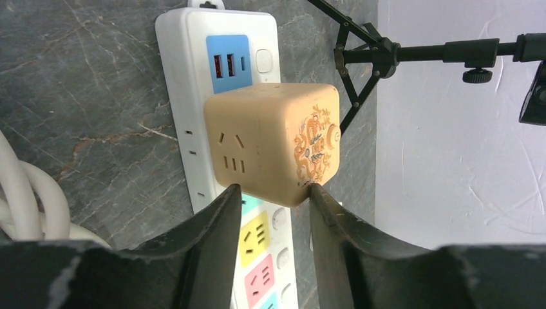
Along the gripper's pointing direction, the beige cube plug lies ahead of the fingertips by 0.006 meters.
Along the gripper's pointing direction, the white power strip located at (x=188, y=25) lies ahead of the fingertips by 0.061 meters.
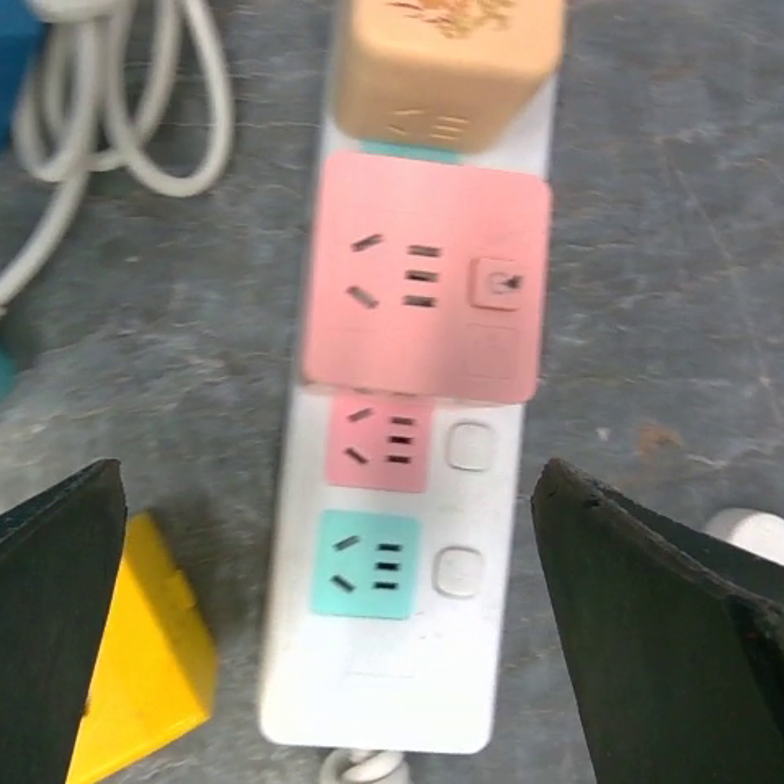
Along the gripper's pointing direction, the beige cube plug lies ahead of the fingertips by 0.099 meters.
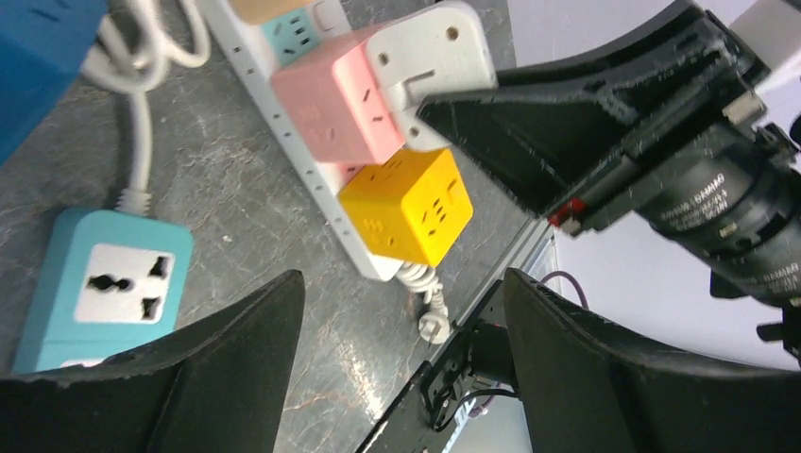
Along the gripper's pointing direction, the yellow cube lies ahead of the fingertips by 0.083 meters.
